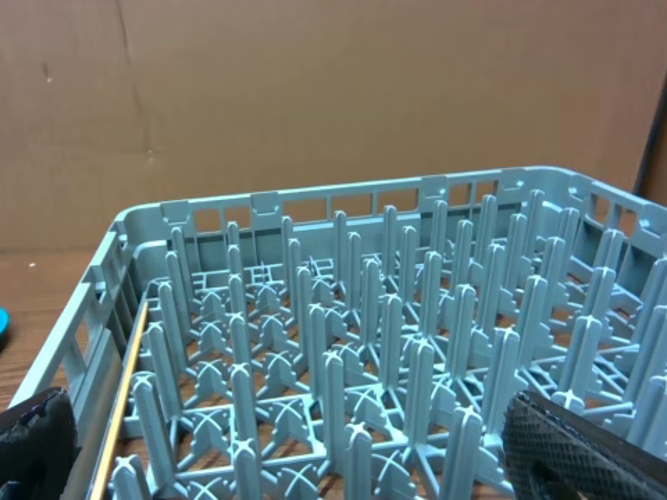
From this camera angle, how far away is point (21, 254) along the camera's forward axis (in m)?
0.58

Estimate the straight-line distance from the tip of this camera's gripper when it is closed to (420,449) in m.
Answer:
0.20

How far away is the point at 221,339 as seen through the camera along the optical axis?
1.236 ft

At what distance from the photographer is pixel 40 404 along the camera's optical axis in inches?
3.10

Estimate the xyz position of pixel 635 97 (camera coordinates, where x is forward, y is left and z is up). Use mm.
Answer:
(610, -382, 194)

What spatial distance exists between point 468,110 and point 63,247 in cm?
57.9

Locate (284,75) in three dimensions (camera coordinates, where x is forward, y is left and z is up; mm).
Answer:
(541, 61, 211)

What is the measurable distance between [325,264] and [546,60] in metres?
0.38

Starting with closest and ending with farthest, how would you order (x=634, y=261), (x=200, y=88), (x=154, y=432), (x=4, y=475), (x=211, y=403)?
1. (x=4, y=475)
2. (x=154, y=432)
3. (x=211, y=403)
4. (x=634, y=261)
5. (x=200, y=88)

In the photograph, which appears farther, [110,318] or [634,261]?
[634,261]

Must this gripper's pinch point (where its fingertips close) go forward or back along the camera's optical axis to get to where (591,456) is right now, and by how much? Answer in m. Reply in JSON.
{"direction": "back", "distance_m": 0.021}

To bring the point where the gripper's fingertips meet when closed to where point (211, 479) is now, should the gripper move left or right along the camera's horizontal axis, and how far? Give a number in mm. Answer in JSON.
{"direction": "left", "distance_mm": 59}

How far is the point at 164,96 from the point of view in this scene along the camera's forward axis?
53.1 centimetres

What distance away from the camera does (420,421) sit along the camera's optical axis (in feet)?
0.87

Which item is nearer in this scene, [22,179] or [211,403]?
[211,403]

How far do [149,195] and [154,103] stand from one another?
12.1 cm

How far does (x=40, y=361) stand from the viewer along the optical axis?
9.13 inches

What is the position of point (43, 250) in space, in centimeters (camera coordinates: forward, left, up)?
(59.1, 40.6, -0.1)

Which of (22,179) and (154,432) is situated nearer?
(154,432)

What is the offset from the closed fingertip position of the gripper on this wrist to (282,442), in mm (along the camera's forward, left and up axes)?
(204, 24, -94)

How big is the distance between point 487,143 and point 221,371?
45.8 cm

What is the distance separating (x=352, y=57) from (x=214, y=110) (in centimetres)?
17.9

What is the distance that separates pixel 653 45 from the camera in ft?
1.91

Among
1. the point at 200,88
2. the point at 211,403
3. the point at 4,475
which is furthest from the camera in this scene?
the point at 200,88

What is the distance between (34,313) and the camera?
1.479 ft

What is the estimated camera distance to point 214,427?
0.964 feet

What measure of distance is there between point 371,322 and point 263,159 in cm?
30.0
